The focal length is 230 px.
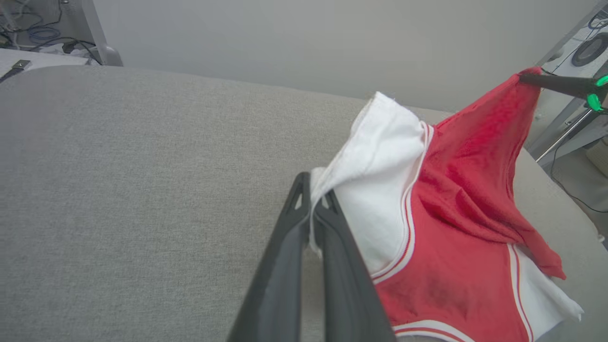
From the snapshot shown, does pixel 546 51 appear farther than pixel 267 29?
Yes

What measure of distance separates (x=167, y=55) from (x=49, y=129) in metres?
0.414

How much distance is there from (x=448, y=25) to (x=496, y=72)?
0.854 feet

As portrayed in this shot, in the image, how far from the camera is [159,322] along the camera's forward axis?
0.190m

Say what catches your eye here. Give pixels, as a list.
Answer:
- white sleeve (380, 157)

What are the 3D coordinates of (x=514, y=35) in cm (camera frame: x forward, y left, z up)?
(59.4, -57.0, 34.3)

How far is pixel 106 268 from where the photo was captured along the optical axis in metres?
0.200

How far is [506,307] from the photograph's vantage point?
278mm

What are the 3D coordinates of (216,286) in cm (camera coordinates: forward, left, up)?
(21.6, 8.2, -11.7)

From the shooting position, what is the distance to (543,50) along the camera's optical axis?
62.7cm

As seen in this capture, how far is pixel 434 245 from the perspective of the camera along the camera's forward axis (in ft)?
0.965

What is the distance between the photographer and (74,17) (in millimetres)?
1009

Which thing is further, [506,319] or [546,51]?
[546,51]

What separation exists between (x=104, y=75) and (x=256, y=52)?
1.151 feet

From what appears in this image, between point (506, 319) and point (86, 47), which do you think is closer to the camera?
point (506, 319)

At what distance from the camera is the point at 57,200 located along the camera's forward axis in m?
0.220

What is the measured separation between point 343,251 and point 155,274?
21.7cm

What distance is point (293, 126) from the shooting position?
0.373 metres
